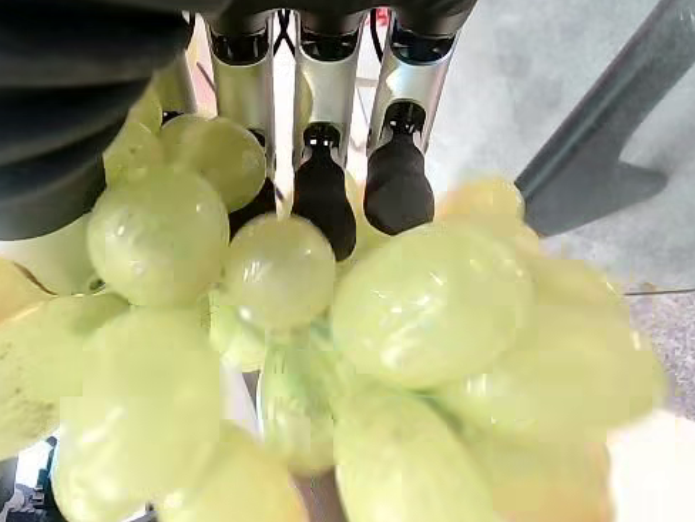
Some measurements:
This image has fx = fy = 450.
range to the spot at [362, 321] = 8 centimeters
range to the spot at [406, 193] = 10 centimeters
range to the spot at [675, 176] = 50 centimeters
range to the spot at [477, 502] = 8 centimeters
